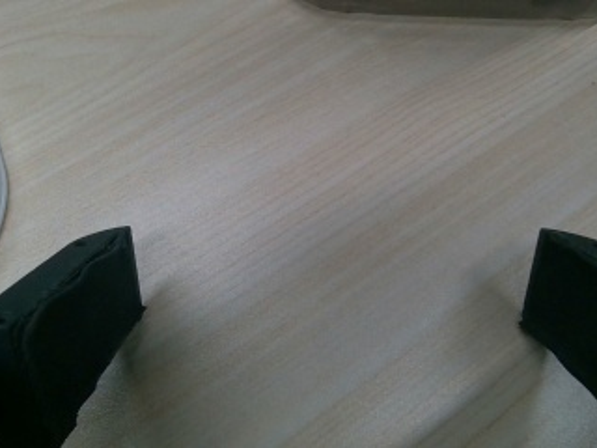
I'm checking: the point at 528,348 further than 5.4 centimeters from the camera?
Yes.
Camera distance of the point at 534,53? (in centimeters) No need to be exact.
14
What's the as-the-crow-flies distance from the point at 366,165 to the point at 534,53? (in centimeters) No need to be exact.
8
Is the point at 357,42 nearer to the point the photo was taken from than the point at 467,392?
No.
